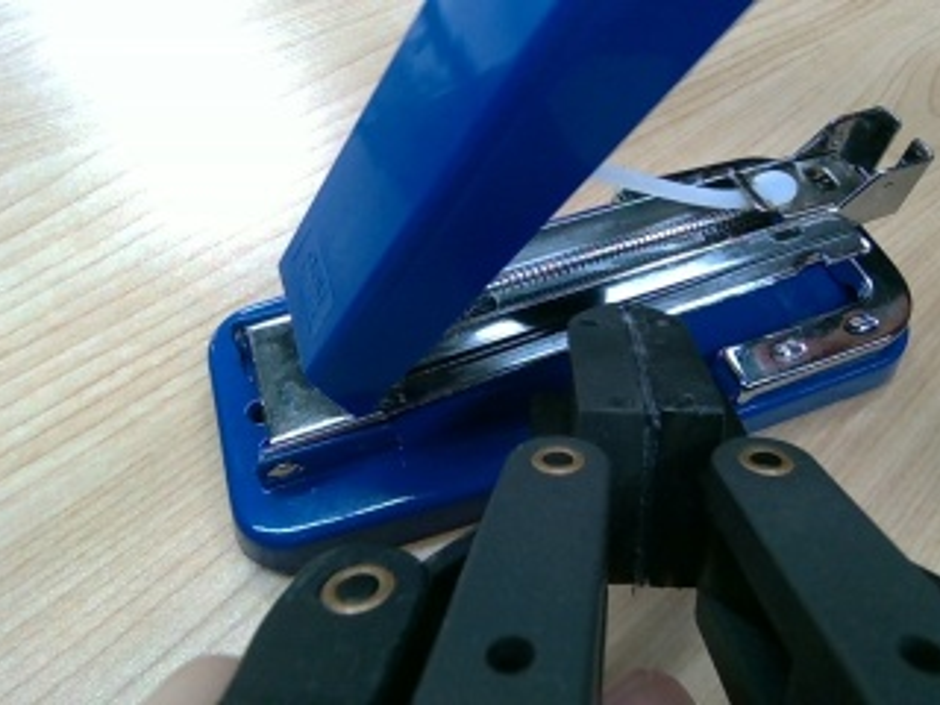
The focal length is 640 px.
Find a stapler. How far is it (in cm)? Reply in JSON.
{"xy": [383, 371], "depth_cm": 9.3}
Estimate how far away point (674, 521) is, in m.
0.064
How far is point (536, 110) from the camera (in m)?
0.065
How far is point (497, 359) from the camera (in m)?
0.104
